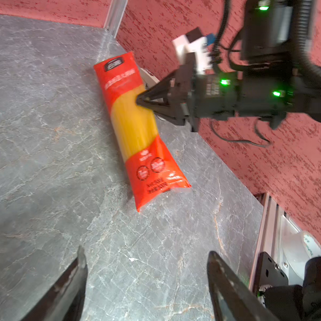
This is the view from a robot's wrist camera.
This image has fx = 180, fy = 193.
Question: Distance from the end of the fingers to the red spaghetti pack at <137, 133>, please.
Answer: 9.1 in

